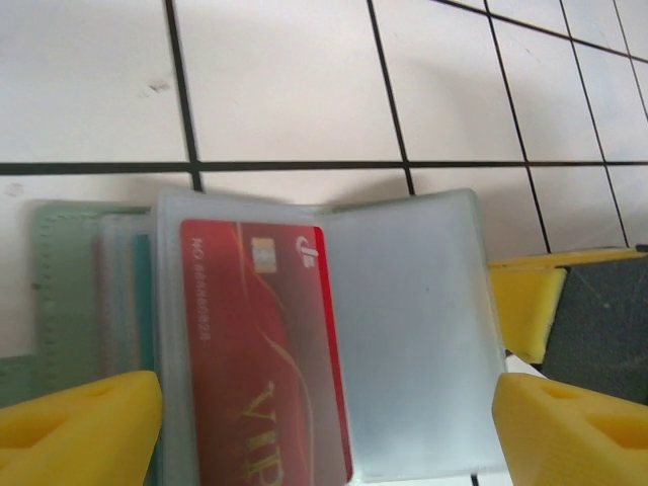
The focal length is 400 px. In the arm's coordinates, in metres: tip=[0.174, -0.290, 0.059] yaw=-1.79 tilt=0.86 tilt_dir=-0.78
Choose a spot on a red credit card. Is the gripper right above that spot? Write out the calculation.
Red credit card: pixel (259, 343)
Where the gripper would land: (276, 380)
Error right in the picture ≈ -0.006 m
Error up in the picture ≈ 0.011 m
Picture right, in the arm's axes = (cos(yaw), sin(yaw)) = (cos(-1.79), sin(-1.79)) = (-0.217, -0.976)
Picture up, in the arm's axes = (-sin(yaw), cos(yaw)) = (0.976, -0.217)
Move = error right × picture right + error up × picture up = -0.006 × (-0.217, -0.976) + 0.011 × (0.976, -0.217) = (0.012, 0.003) m
Goal = tip + move = (0.174, -0.290) + (0.012, 0.003) = (0.186, -0.287) m
Distance to move = √(0.012² + 0.003²) = 0.012 m
Lined up (within 0.02 m)? 0.012 < 0.02, so yes
